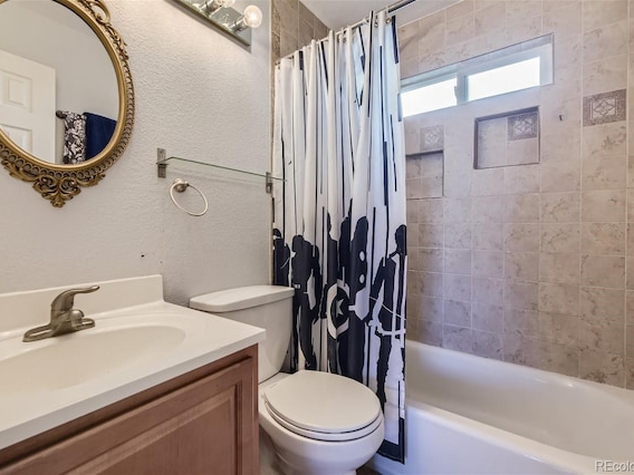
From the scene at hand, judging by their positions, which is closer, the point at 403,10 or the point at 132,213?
the point at 132,213

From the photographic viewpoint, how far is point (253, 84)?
1527 millimetres

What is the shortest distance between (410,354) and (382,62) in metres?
1.66

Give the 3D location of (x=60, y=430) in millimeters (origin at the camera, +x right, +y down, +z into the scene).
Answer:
(-413, 312, 476)

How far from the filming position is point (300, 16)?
179 cm

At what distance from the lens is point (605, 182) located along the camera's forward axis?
1.49 m

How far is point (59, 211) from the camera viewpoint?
35.4 inches

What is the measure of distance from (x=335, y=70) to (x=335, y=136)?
0.31 m

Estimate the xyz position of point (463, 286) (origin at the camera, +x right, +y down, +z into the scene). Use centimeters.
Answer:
(89, 29, 186)

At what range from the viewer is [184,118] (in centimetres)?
122

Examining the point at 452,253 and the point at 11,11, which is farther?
the point at 452,253

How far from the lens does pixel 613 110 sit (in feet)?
4.83

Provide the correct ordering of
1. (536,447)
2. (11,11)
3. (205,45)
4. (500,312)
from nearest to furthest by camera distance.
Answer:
(11,11), (536,447), (205,45), (500,312)

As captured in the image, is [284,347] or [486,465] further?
[284,347]

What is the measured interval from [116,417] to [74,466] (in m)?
0.08

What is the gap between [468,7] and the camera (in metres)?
1.80

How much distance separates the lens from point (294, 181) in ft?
5.12

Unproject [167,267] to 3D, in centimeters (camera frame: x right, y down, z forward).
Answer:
(-58, 11, 116)

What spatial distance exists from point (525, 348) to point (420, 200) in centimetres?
102

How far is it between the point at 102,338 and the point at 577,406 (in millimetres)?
2019

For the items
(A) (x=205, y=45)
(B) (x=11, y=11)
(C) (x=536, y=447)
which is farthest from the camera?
(A) (x=205, y=45)

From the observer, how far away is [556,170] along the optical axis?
1602 millimetres

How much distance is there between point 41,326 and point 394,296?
1.18 meters
